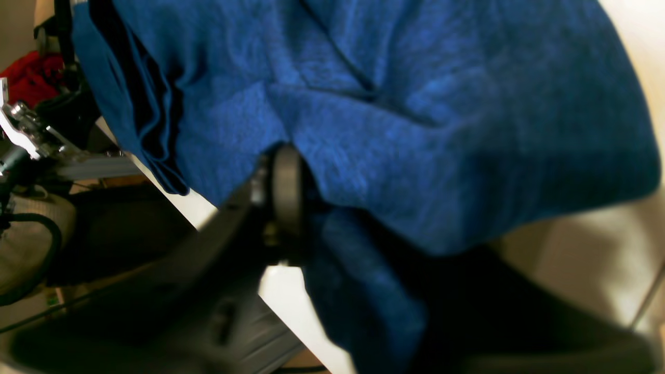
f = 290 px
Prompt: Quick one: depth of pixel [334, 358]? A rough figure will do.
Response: 144 mm

